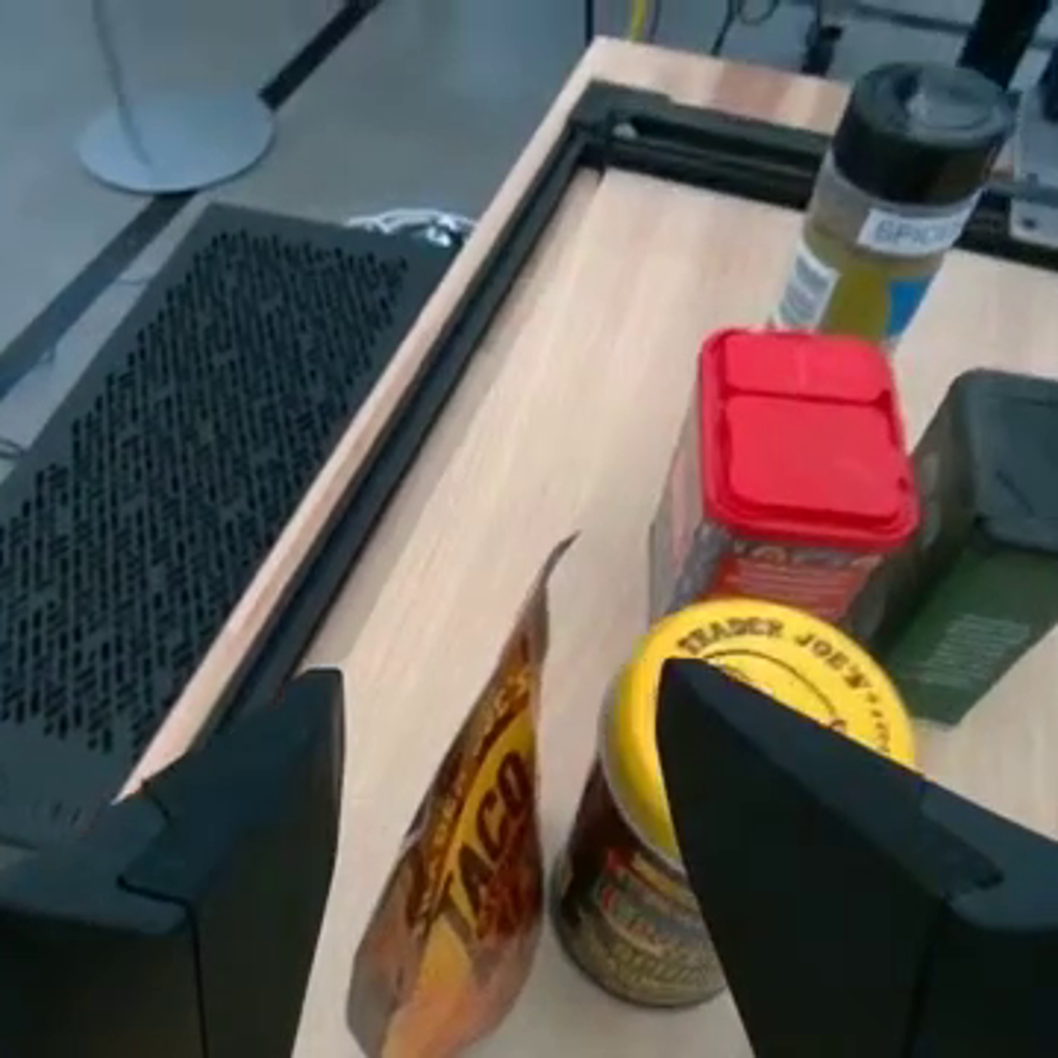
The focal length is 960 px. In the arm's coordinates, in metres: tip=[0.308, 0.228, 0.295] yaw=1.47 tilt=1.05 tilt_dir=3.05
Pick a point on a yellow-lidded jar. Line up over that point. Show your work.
Yellow-lidded jar: pixel (627, 912)
Spot straight below the gripper: (485, 1028)
Gap right in the image: about 0.027 m
Gap up in the image: about 0.009 m
Image right, in the arm's axes = (cos(yaw), sin(yaw)) = (cos(1.47), sin(1.47)) = (0.101, 0.995)
Image up, in the arm's axes = (-sin(yaw), cos(yaw)) = (-0.995, 0.101)
Move = gap right * image right + gap up * image up = 0.027 * (0.101, 0.995) + 0.009 * (-0.995, 0.101) = (-0.006, 0.028) m
Goal = tip + move = (0.308, 0.228) + (-0.006, 0.028) = (0.302, 0.256) m
Distance to move = sqrt((-0.006)^2 + 0.028^2) = 0.029 m
Lined up to begin with (within 0.02 m)? 0.029 >= 0.02, so no
